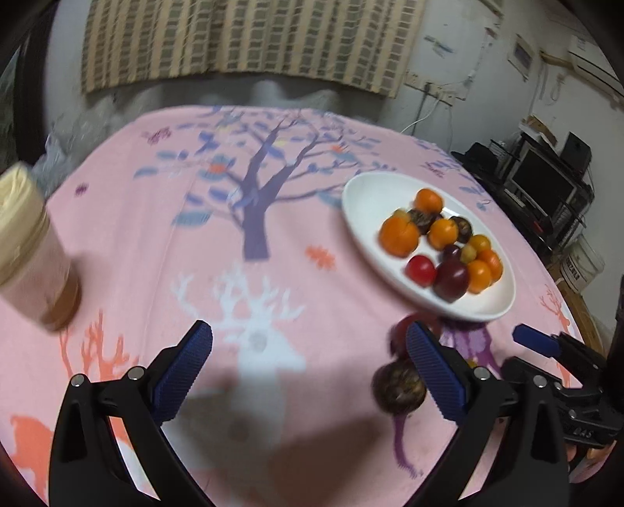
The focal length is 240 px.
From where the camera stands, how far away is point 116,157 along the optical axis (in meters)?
0.28

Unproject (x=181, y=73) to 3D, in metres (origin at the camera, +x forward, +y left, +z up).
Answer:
(0.567, 0.445, 0.643)

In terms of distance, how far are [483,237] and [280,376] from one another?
0.989 feet

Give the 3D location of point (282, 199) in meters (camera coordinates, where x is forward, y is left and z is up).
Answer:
(0.281, 0.031, 0.069)

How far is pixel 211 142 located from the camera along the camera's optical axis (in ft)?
1.16

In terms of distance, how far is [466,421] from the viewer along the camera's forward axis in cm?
4.3

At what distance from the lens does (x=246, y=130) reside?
40.5 cm

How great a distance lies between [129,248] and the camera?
0.18 m

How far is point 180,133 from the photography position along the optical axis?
0.36 m

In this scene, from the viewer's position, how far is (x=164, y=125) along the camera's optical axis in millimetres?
384

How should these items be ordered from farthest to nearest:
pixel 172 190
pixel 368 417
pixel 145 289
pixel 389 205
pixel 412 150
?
pixel 412 150
pixel 389 205
pixel 172 190
pixel 145 289
pixel 368 417

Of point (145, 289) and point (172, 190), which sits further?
point (172, 190)

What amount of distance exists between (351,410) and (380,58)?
110.2 cm

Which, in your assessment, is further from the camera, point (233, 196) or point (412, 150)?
point (412, 150)

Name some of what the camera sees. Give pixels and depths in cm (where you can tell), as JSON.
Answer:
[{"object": "cream lid", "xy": [27, 250]}, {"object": "brown fruit", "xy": [399, 386], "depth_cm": 13.8}, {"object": "pink printed tablecloth", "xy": [156, 234], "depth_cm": 20.3}]

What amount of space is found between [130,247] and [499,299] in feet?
1.32

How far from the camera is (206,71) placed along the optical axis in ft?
2.04

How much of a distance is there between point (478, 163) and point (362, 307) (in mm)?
1270
